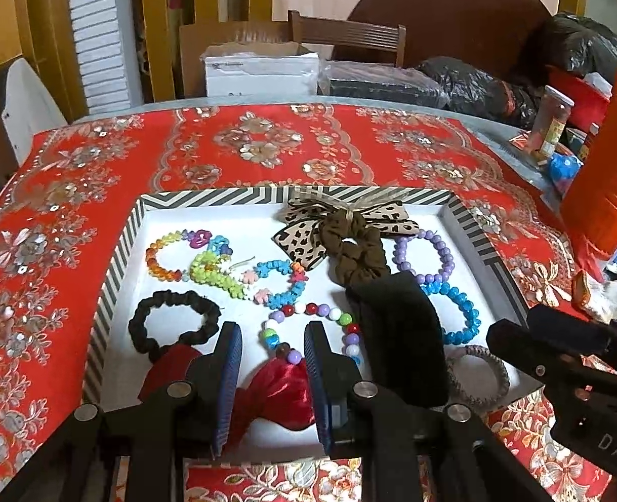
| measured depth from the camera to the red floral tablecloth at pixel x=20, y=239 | 25.0 centimetres |
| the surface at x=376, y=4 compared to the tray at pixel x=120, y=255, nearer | the tray at pixel x=120, y=255 |
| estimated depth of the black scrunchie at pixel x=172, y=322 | 21.4 centimetres |
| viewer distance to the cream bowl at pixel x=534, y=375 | not visible |
